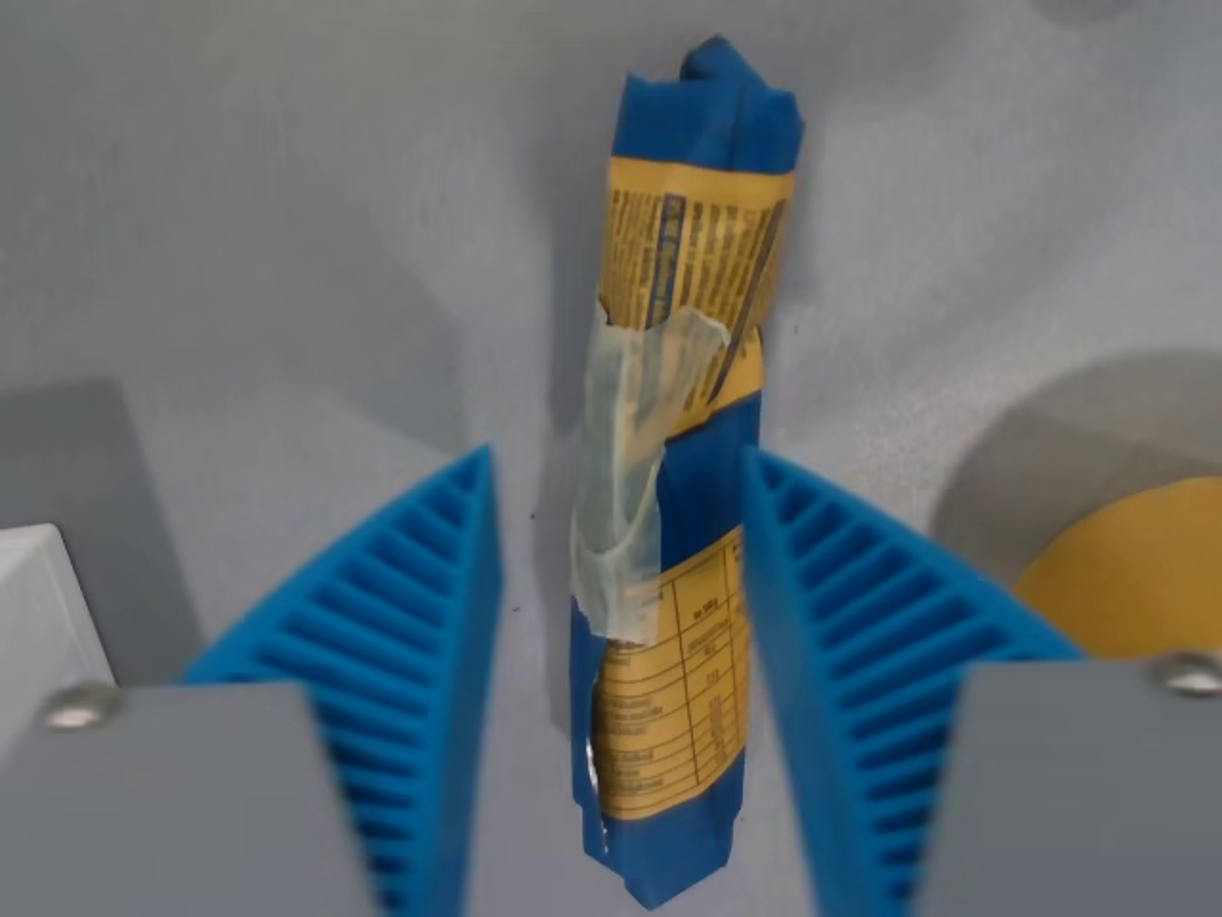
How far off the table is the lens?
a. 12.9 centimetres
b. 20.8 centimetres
b.
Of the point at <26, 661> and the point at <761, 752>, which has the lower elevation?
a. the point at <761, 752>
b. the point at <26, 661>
a.
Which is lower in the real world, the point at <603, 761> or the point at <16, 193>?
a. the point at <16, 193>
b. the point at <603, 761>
a.
